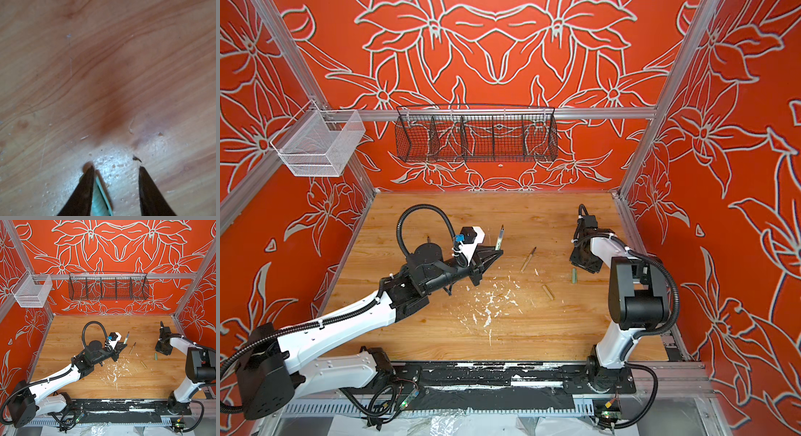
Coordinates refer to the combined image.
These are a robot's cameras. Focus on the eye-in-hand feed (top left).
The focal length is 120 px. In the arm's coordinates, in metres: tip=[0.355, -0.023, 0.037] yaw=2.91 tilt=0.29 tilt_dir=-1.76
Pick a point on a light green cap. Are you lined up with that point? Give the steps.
Light green cap: pixel (100, 198)
Going straight down, the gripper lands at: (115, 156)
Offset right in the picture ≈ -0.015 m
Offset up in the picture ≈ -0.042 m
Picture right, in the arm's axes = (cos(yaw), sin(yaw)) = (cos(2.91), sin(2.91)) = (-0.973, 0.230)
Picture up, in the arm's axes = (-sin(yaw), cos(yaw)) = (-0.230, -0.973)
Move = offset right × picture right + offset up × picture up = -0.015 × (-0.973, 0.230) + (-0.042) × (-0.230, -0.973) = (0.024, 0.037) m
Target = tip + move = (0.355, -0.023) + (0.024, 0.037) = (0.379, 0.014) m
Distance to move = √(0.024² + 0.037²) = 0.044 m
Lined up (within 0.02 m)? 0.044 ≥ 0.02, so no
